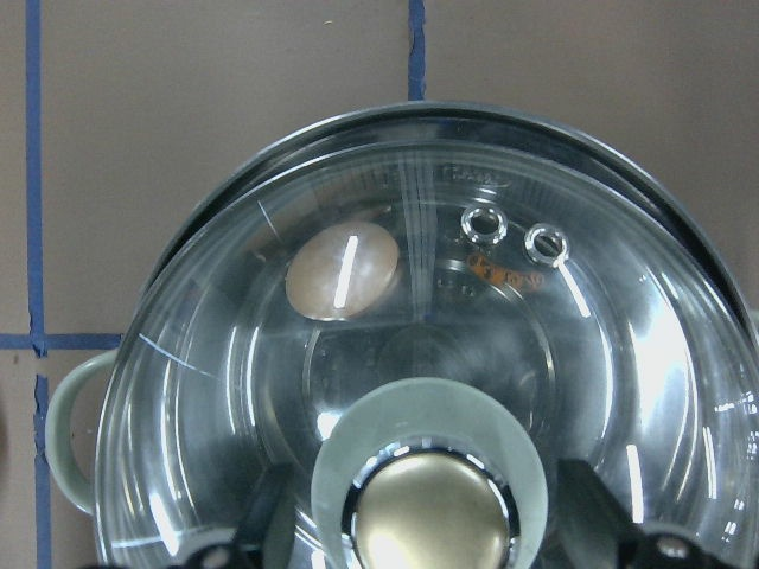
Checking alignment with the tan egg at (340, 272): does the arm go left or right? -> Left.
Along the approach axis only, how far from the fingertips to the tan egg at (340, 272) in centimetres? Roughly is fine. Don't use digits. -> Eleven centimetres.
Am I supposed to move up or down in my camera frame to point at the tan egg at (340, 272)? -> Up.
